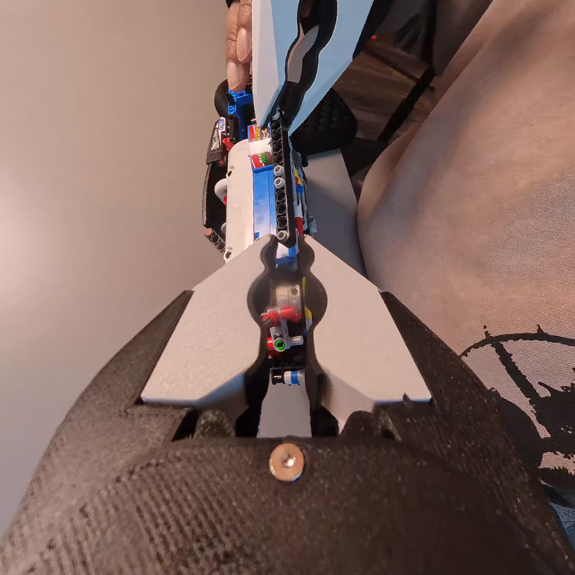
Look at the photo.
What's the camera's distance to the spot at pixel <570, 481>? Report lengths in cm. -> 18.2 centimeters.
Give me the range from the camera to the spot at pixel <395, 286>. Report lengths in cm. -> 26.6 centimeters.
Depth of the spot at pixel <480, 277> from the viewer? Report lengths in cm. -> 21.2 centimeters.
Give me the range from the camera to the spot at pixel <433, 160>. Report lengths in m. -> 0.254 meters.
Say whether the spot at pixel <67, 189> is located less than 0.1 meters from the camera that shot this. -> No.
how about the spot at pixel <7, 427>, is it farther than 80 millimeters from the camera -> Yes.
